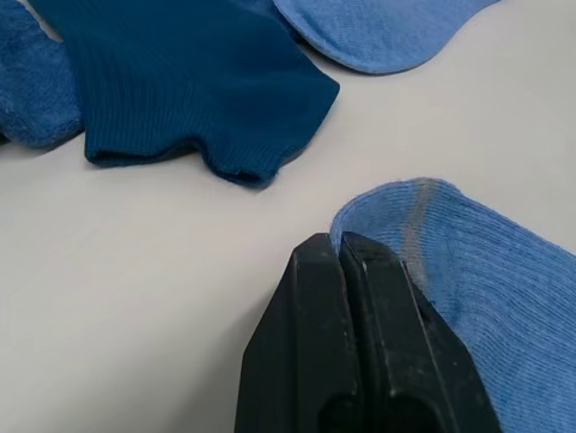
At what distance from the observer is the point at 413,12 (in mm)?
236

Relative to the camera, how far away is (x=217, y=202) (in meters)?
0.144

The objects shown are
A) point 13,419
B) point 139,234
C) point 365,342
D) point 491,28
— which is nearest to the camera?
point 365,342

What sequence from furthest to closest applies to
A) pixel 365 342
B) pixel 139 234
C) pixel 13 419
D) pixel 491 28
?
pixel 491 28, pixel 139 234, pixel 13 419, pixel 365 342

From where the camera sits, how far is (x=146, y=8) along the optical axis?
0.198 meters

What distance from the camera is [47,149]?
0.479 ft

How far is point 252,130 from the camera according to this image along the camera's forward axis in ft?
0.528

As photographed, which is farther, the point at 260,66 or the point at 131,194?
the point at 260,66

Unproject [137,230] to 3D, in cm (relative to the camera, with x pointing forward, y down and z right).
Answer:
(13.2, 0.4, -4.2)

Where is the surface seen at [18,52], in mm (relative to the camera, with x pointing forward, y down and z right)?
(156, -55, -91)

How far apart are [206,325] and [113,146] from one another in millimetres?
63

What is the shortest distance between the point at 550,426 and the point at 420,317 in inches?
2.29

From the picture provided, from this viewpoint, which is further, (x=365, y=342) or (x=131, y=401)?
(x=131, y=401)

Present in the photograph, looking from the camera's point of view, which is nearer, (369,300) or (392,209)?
(369,300)

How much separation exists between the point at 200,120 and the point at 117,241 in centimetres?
4.8

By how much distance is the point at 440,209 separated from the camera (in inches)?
4.94

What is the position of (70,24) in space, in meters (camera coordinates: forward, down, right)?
(0.176, -0.073, -0.083)

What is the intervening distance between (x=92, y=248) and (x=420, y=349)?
96 millimetres

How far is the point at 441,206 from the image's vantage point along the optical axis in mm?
126

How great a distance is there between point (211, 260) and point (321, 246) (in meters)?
0.052

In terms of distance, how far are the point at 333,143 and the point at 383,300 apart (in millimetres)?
110

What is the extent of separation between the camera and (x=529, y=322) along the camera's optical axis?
11.2 centimetres

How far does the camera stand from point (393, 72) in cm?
21.0
